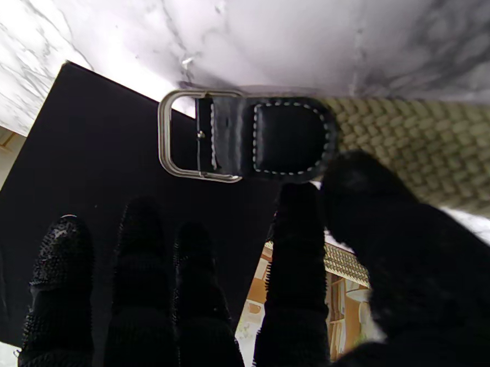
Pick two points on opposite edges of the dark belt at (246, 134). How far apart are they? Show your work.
True span ≈ 3.2 cm
Edges: (245, 177), (248, 96)
Span in pixels = √((248 − 245)² + (177 − 96)²) = 81 px
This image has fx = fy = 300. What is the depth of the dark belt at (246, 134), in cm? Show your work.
Distance from the camera = focal length × true span ÷ span in pixels = 300 × 3.2 ÷ 81 = 11.9 cm
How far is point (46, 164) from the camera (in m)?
0.156
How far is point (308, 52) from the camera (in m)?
0.096
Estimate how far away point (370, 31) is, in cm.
8.1
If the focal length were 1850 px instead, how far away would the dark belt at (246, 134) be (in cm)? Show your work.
Distance from the camera = focal length × true span ÷ span in pixels = 1850 × 3.2 ÷ 81 = 73.1 cm
